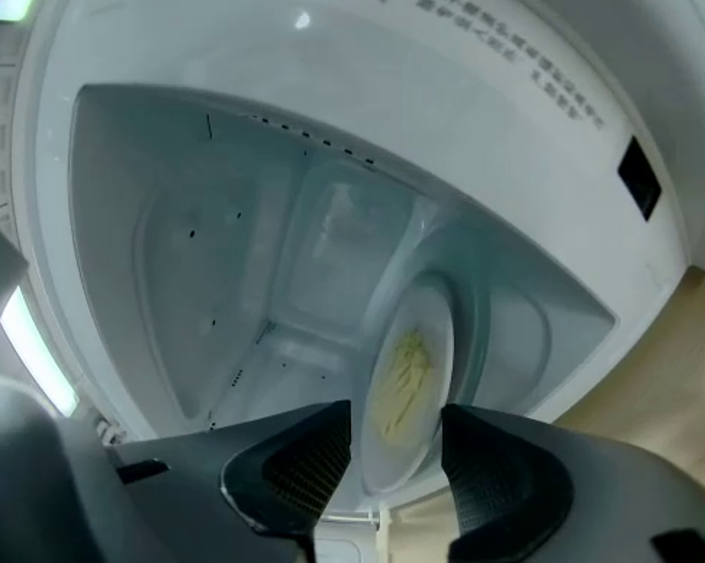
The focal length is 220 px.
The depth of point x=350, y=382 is 13.1 in.
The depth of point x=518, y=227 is 1.3 in.
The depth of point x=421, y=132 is 1.2 in.
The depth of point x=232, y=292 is 9.3 in.
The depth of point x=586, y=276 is 1.4 in.
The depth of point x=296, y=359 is 13.6 in.
